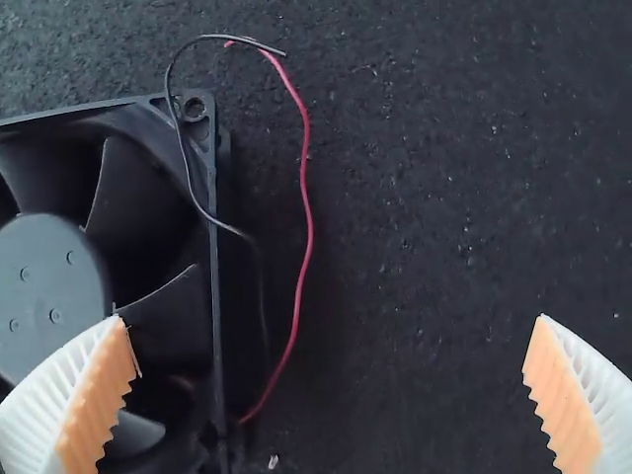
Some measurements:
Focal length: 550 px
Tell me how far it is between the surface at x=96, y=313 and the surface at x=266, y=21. 9.9cm.
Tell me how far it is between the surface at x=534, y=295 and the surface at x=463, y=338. 2.5cm.
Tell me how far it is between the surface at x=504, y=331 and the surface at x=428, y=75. 7.8cm.
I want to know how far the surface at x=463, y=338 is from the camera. 14.4cm.
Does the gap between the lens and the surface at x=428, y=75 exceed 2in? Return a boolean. True
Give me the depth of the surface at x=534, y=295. 14.6cm.
